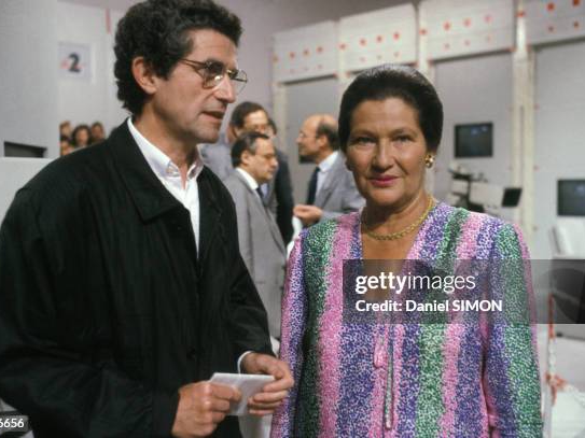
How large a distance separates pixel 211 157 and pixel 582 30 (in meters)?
2.91

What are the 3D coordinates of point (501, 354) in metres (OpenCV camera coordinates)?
(0.36, 0.23, 1.09)

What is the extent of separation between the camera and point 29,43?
255cm

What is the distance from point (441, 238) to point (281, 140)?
693cm

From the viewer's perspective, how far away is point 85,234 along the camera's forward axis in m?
1.08

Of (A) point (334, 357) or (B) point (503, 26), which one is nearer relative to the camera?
(A) point (334, 357)

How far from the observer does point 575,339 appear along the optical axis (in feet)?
17.0

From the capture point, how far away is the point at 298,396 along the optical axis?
3.98 ft

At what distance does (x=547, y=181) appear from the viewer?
5.73 m

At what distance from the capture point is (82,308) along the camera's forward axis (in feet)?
3.52

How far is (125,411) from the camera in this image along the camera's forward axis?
3.34 ft

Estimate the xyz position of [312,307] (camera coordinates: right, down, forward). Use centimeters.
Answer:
(4, 17, 121)

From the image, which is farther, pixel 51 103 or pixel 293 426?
pixel 51 103

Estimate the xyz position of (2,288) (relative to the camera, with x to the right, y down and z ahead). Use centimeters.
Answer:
(-47, 11, 102)

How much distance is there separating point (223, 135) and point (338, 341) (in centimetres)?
355

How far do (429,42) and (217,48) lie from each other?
18.4ft

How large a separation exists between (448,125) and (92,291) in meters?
5.85

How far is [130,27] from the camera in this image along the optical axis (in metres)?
1.23

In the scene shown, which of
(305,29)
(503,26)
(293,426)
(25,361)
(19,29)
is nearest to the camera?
(25,361)

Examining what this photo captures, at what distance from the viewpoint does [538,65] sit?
5704 millimetres

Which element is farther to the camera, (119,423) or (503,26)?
(503,26)

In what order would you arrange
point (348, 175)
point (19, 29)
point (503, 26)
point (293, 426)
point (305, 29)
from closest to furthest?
1. point (293, 426)
2. point (19, 29)
3. point (348, 175)
4. point (503, 26)
5. point (305, 29)

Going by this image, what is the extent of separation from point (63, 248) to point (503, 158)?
5607 millimetres
